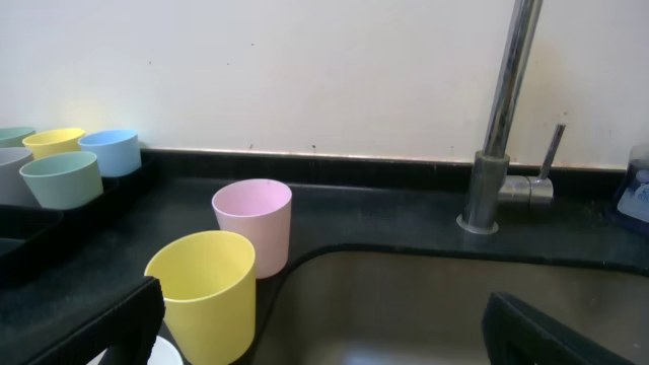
Query: how far is the faucet at (494, 188) off the gripper centerline, left or right? Reply in plain English.
Result: It comes to 0.190 meters right.
Query: Should the jaws be shifted right to match up with the shallow black plastic tray at (44, 233)? True or false?
Result: false
Query: How far must the arm move sideways so the gripper is aligned with the pink cup at (250, 203)? Reply in plain English.
Result: Close to 0.081 meters left.
Query: Would a 0.5 meters advance of the TCP along its approach vector fall short of the faucet at (494, 188)? True or false?
Result: false
